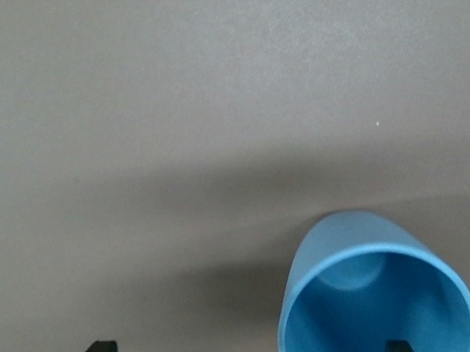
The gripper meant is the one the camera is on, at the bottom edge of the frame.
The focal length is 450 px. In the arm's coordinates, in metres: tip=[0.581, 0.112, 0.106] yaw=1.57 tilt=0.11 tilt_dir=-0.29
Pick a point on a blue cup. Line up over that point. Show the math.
Blue cup: at (366, 286)
Where the gripper would land: (269, 246)
Error right in the image ≈ 0.059 m
Error up in the image ≈ -0.027 m
Image right, in the arm's axes = (cos(yaw), sin(yaw)) = (cos(1.57), sin(1.57)) = (0.001, 1.000)
Image up, in the arm's axes = (-sin(yaw), cos(yaw)) = (-1.000, 0.001)
Move = error right * image right + error up * image up = 0.059 * (0.001, 1.000) + (-0.027) * (-1.000, 0.001) = (0.027, 0.059) m
Goal = tip + move = (0.581, 0.112) + (0.027, 0.059) = (0.608, 0.171) m
Distance to move = sqrt(0.027^2 + 0.059^2) = 0.065 m
Lined up before moving (within 0.02 m)? 0.065 >= 0.02, so no
